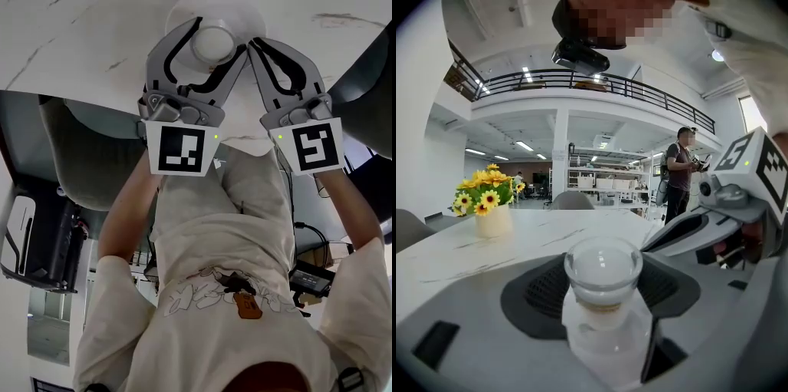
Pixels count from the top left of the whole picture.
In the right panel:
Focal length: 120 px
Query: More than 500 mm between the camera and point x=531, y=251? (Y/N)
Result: N.
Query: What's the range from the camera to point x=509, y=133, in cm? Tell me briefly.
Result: The camera sees point x=509, y=133 at a depth of 352 cm.
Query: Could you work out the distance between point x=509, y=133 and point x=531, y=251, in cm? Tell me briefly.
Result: The Euclidean distance from point x=509, y=133 to point x=531, y=251 measures 502 cm.
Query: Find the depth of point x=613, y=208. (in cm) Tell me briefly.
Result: Point x=613, y=208 lies at roughly 250 cm from the camera.
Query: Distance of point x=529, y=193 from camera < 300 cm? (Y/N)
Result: N.
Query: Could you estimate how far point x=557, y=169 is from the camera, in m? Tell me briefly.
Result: The distance from the camera to point x=557, y=169 is 2.18 m.
